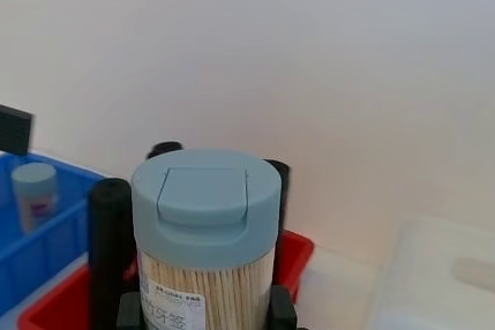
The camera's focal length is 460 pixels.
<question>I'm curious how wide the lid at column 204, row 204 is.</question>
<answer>To grasp the lid at column 204, row 204, the gripper must open about 43 mm.</answer>
